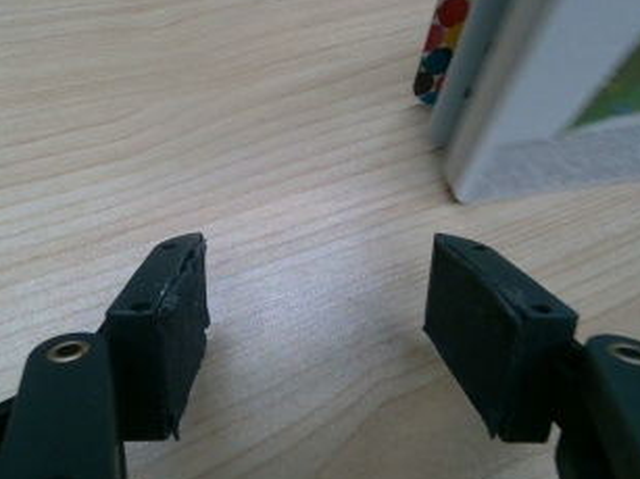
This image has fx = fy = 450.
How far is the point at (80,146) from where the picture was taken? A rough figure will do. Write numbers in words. One hundred forty-three millimetres
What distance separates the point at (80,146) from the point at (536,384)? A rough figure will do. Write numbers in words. One hundred forty-three millimetres
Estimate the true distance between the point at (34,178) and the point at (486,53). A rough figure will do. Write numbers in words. One hundred thirty-six millimetres
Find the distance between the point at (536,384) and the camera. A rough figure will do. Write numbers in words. Seventy-one millimetres
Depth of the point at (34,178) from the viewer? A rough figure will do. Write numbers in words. One hundred thirty-four millimetres
